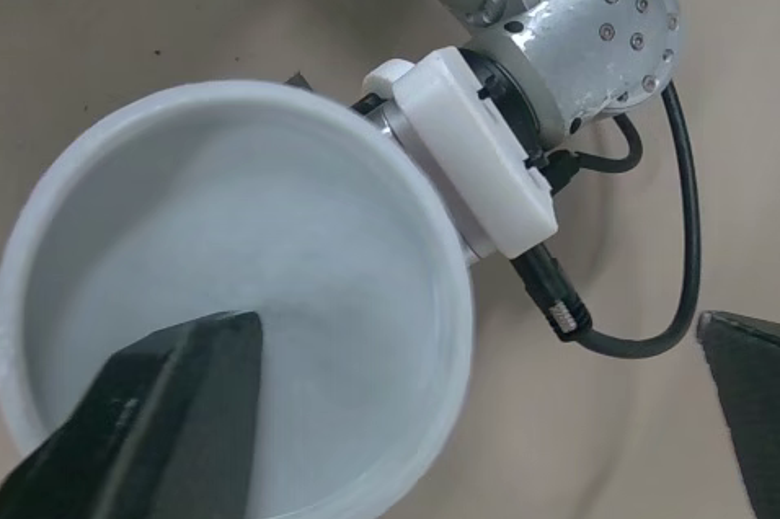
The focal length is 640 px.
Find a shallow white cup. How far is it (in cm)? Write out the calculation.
Position in the image: (242, 196)
Opposite edges: (29, 201), (455, 418)
Apparent span = √((455 − 29)² + (418 − 201)²) = 478 px
Real span ≈ 6.5 cm
Distance from the camera = focal length × real span ÷ apparent span = 640 × 6.5 ÷ 478 = 8.7 cm
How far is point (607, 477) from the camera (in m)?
0.289
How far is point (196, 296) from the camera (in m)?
0.095
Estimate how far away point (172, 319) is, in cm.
9.4
